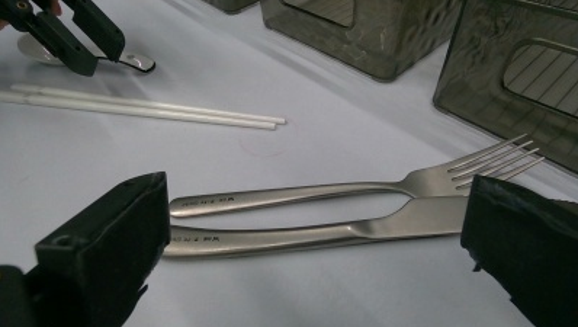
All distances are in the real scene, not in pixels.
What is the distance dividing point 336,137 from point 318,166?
26 millimetres

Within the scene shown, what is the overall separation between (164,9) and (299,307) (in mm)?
350

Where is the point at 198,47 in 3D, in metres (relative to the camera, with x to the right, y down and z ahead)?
(-0.084, -0.108, 0.290)

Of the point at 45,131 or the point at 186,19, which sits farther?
the point at 186,19

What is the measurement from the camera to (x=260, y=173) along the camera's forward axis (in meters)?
0.189

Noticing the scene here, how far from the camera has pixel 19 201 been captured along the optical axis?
192 millimetres

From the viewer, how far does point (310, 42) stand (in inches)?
10.54

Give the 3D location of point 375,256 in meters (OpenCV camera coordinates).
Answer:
(0.041, 0.044, 0.151)

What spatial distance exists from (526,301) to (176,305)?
0.132 m

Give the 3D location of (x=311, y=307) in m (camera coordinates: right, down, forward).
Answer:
(0.010, 0.063, 0.139)

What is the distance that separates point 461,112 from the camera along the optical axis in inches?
7.79

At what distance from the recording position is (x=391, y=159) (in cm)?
18.7

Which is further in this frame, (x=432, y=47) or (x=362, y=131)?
(x=432, y=47)

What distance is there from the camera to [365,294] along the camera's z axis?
141 millimetres

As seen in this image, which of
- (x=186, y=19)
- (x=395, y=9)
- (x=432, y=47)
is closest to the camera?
(x=395, y=9)

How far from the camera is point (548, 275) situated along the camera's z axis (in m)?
0.067

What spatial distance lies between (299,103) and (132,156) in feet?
0.393

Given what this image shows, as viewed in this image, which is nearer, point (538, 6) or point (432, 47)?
point (538, 6)

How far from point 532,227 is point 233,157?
158 millimetres

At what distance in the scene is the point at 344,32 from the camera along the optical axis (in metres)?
0.230

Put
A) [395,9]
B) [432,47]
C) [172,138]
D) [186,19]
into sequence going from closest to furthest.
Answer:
1. [395,9]
2. [172,138]
3. [432,47]
4. [186,19]

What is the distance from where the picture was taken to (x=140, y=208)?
0.231 ft

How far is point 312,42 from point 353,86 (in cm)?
6.1
